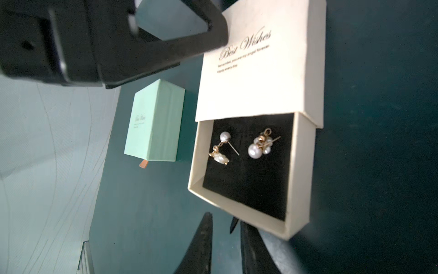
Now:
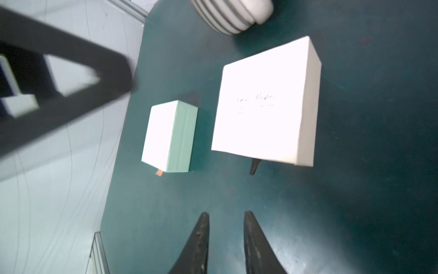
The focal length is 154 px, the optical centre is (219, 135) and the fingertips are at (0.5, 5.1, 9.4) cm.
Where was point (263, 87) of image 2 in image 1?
[255, 30]
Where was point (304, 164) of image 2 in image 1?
[312, 119]
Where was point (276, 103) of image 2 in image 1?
[272, 41]
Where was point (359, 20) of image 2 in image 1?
out of view
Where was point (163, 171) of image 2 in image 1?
[146, 160]
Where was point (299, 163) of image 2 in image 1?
[307, 113]
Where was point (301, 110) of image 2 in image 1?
[306, 39]
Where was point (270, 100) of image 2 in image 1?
[265, 41]
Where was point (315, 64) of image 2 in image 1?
out of view
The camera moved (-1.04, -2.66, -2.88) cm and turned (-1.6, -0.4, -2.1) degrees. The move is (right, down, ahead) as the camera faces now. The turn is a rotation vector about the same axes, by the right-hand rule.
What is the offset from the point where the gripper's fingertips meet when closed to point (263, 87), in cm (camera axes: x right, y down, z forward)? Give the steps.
Same point in image 1: (255, 30)
Lens distortion: small
Without the rotation = (255, 30) rotated by (1.6, 0.4, 2.1) degrees = (261, 25)
Parallax in y = 25 - 87 = -62 px
Pixels from centre = 25 - 135 = -110 px
Depth = (focal length * move down - pixels from centre * move ahead) / parallax = (154 * (-2.66) - (-110) * (-2.88)) / (-62) = (-409.64 - 316.8) / (-62) = -726.44 / (-62) = 11.7 cm
Right of the camera ~ 3.3 cm
Down from the camera ~ -3.4 cm
From the fingertips = (right, down, depth) - fingertips = (3.3, -3.4, 11.7) - (0.5, 5.1, 9.4) = (2.8, -8.5, 2.3) cm
Between the fingers? no
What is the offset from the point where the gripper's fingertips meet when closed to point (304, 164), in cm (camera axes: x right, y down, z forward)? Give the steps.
Same point in image 1: (312, 119)
Lens distortion: small
Without the rotation = (312, 119) rotated by (1.6, 0.4, 2.1) degrees = (314, 118)
Parallax in y = 118 - 164 = -46 px
Pixels from centre = 118 - 135 = -17 px
Depth = (focal length * move down - pixels from centre * move ahead) / parallax = (154 * (-2.66) - (-17) * (-2.88)) / (-46) = (-409.64 - 48.96) / (-46) = -458.6 / (-46) = 10.0 cm
Right of the camera = (x - centre x) * depth / focal length = (304 - 219) * 10.0 / 154 = 5.5 cm
Down from the camera = (y - centre y) * depth / focal length = (164 - 135) * 10.0 / 154 = 1.9 cm
From the fingertips = (right, down, depth) - fingertips = (5.5, 1.9, 10.0) - (0.5, 5.1, 9.4) = (5.0, -3.2, 0.6) cm
Between the fingers? no
